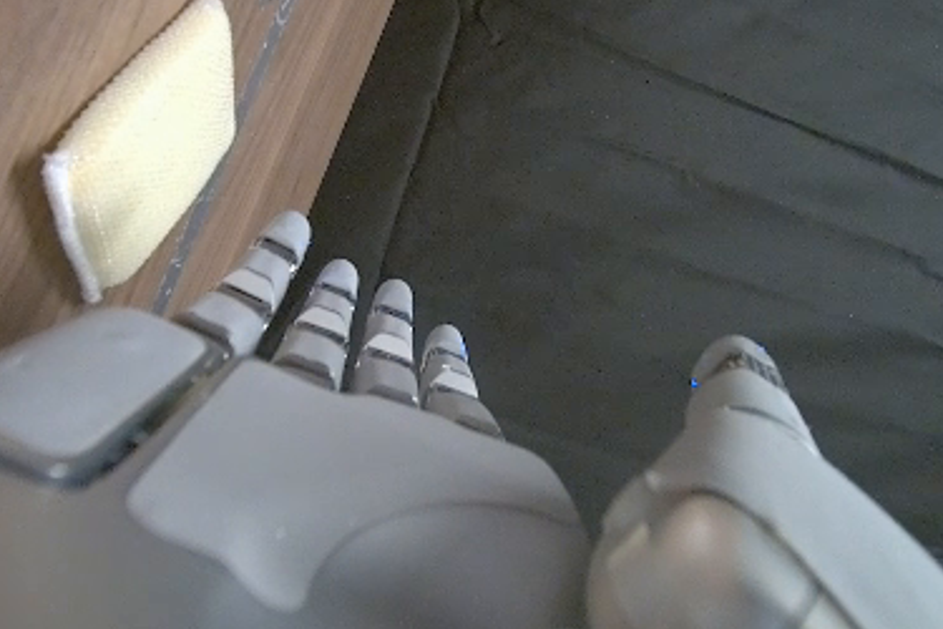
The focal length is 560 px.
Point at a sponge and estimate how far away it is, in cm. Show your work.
Location: (132, 164)
Endpoints: (66, 244), (230, 44)
Size in the image = √((230 - 66)² + (244 - 44)²) = 259 px
Actual size ≈ 10.1 cm
Distance = focal length × actual size / size in the image = 560 × 10.1 / 259 = 21.8 cm
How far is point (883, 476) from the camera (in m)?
0.617
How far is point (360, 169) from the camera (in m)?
0.580
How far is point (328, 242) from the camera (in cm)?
57.4
